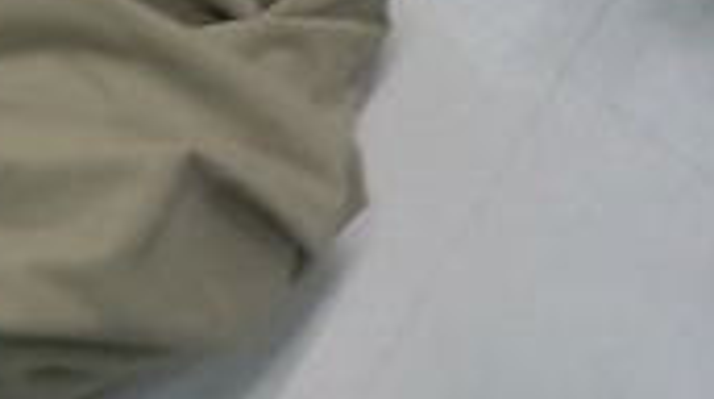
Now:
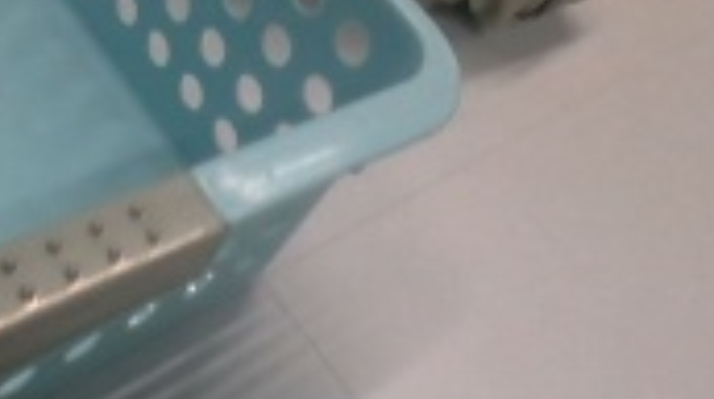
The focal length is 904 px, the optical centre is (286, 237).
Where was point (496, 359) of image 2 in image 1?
out of view
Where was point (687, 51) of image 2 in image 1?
[488, 212]
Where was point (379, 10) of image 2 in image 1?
out of view
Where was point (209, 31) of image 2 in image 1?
out of view
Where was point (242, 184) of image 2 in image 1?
out of view
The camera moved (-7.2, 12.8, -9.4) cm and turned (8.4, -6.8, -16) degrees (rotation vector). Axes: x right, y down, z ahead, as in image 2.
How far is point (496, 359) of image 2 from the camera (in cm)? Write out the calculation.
In image 1: out of view, so can't triangulate
Depth by eye ≈ 23.9 cm
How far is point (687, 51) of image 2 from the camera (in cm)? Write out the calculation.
In image 1: (488, 212)
Lens distortion: small
With the camera's turn undone = (488, 212) rotated by (-8.4, 6.8, 16) degrees = (586, 420)
Disparity in y = 420 - 51 = 369 px
Pixels from centre = 420 - 237 = 183 px
Depth = (focal length × move down - pixels from centre × move ahead) / disparity = (904 × 12.8 - 183 × (-9.4)) / 369 = (11571.2 - (-1720.2)) / 369 = 13291.4 / 369 = 36.0 cm
